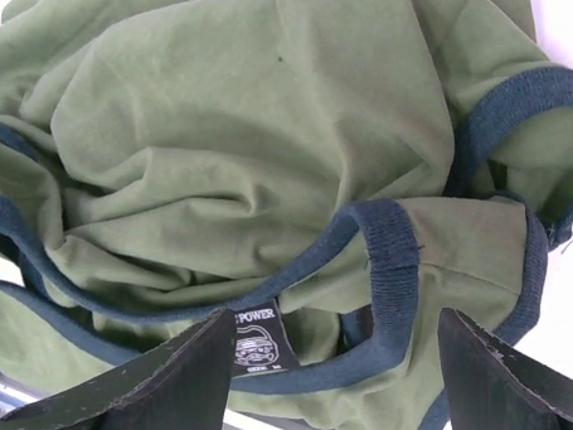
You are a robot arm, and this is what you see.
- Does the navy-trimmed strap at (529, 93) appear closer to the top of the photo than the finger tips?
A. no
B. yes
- B
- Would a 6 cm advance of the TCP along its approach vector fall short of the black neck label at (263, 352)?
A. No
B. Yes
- A
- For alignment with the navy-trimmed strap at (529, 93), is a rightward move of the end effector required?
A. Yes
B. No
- A
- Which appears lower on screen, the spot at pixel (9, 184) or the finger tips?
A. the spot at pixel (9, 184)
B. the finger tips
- B
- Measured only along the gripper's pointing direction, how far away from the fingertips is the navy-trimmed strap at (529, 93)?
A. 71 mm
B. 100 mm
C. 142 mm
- A
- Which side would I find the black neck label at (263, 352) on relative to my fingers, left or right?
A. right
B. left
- B
